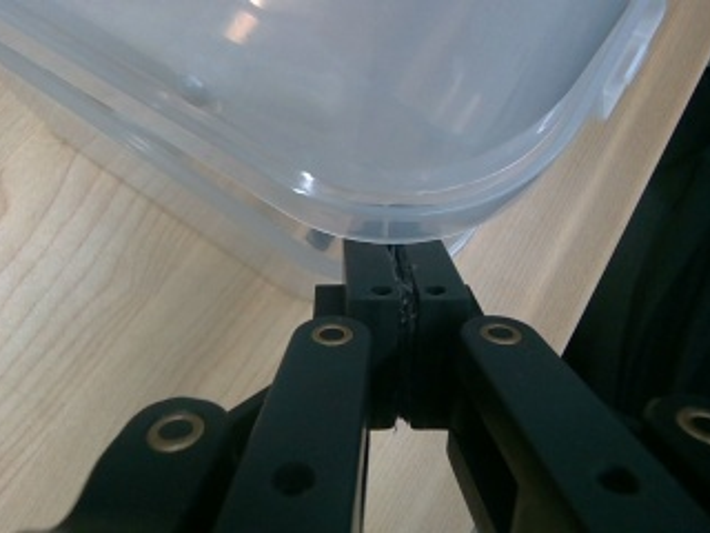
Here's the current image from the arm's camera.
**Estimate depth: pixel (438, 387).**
88 millimetres.

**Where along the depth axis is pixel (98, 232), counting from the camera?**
208 millimetres.

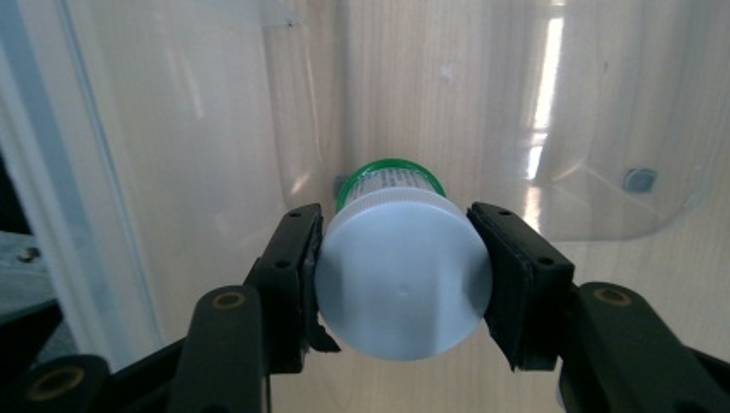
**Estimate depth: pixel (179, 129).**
150 millimetres.

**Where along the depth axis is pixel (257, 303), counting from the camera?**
67 millimetres.

